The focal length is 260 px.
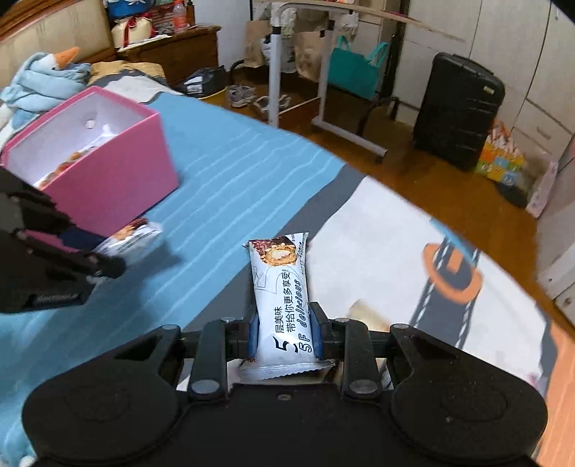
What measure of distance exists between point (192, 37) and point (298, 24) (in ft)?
1.729

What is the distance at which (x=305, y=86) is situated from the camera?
1458 millimetres

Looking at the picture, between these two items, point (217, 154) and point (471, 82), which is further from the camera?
point (471, 82)

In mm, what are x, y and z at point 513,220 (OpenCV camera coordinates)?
(1120, -150, 957)

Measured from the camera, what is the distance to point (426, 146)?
3.848 ft

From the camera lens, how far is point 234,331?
0.334 feet

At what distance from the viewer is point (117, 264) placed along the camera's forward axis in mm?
181

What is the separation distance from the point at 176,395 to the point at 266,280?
0.094 metres

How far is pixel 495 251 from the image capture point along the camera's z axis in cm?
85.2

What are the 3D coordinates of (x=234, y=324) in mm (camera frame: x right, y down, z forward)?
(-20, 29, 103)

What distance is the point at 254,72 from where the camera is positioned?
1.541m

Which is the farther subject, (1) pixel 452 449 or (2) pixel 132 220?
(2) pixel 132 220

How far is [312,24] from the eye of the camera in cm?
106.4

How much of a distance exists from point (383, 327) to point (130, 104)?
0.378m

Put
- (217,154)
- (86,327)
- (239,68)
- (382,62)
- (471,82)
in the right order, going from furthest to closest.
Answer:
(239,68), (382,62), (471,82), (217,154), (86,327)

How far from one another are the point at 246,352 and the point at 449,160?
1.442m

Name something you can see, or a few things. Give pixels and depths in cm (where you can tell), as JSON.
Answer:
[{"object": "pink box", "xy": [108, 169], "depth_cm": 21.7}, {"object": "black suitcase", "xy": [456, 111], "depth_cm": 93.1}, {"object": "blue plush toy", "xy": [47, 83]}]

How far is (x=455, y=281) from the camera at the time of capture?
25.7 cm
